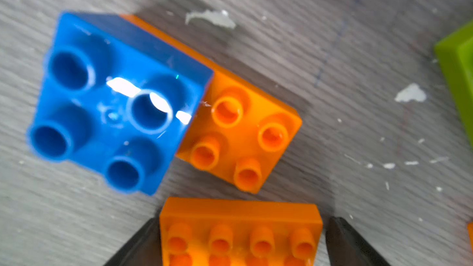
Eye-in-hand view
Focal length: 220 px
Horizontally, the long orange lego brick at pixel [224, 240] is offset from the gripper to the left.
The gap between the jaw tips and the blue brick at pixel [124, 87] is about 77 mm.
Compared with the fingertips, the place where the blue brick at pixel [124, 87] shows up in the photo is higher.
